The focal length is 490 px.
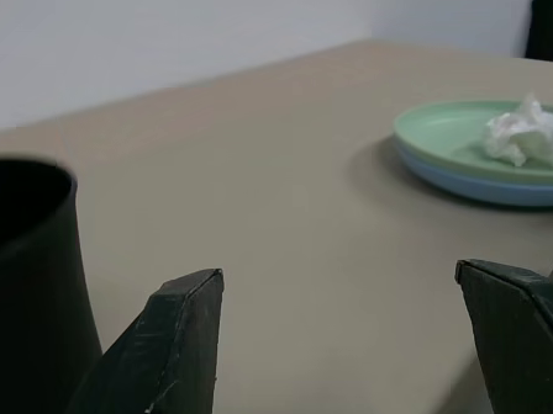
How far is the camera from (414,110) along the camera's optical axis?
0.469 metres

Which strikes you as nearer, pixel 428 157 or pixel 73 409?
pixel 73 409

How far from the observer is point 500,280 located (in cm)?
8.4

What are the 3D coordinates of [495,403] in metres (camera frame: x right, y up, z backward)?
(0.040, -0.036, -0.084)

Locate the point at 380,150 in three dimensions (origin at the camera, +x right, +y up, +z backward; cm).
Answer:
(9.6, 5.1, -44.4)

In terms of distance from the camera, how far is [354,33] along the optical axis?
3.059ft

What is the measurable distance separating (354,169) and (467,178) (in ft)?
0.323

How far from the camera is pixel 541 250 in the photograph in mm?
289

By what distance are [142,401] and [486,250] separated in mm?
276

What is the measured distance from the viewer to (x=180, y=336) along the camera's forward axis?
6.9 cm

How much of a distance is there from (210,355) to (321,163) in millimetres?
354

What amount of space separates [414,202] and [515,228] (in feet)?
0.234

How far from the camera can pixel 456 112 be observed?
0.491 metres

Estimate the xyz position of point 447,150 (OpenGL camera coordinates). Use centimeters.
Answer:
(15.5, 5.0, -43.5)

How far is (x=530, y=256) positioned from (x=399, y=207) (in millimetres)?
96

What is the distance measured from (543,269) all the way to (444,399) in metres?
0.117

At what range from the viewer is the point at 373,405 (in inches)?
7.99

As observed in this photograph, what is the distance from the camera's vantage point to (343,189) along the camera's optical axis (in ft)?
1.255

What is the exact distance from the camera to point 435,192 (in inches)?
14.30
